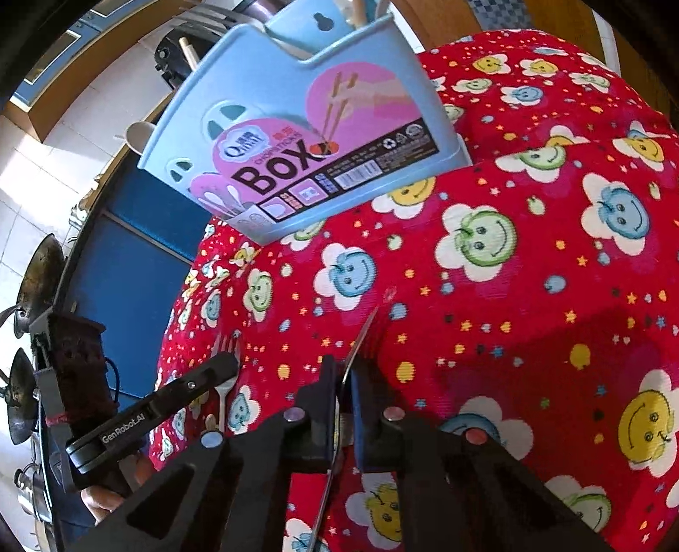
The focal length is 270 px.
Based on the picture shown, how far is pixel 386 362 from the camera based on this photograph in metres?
0.115

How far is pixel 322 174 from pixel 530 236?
11.4cm

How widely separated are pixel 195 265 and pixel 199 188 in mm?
232

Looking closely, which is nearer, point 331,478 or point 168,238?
point 331,478

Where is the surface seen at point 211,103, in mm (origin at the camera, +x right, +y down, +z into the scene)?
(-65, -89, 104)

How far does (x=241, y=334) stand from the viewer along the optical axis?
0.634 ft

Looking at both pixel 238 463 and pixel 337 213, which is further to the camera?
pixel 337 213

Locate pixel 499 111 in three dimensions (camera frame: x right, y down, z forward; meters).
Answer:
(0.119, -0.127, 0.147)

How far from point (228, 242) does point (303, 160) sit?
8.28 inches

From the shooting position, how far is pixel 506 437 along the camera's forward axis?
6.7 centimetres

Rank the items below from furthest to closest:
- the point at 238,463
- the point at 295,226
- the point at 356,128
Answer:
1. the point at 295,226
2. the point at 356,128
3. the point at 238,463

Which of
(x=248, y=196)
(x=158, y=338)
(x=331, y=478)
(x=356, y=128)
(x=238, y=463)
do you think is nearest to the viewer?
(x=238, y=463)

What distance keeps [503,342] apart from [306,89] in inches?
5.37

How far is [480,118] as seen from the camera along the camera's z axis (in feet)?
0.512

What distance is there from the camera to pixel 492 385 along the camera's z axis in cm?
8.2

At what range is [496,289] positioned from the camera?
0.316 ft

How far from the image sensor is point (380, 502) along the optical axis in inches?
3.20

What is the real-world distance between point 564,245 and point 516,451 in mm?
83

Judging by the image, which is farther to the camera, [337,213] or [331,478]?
[337,213]

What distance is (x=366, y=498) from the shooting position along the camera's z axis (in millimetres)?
86

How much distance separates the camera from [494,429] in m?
0.072

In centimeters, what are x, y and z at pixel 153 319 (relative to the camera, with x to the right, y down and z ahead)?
(-45.1, 9.7, 52.9)

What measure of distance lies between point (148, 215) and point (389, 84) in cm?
61.8
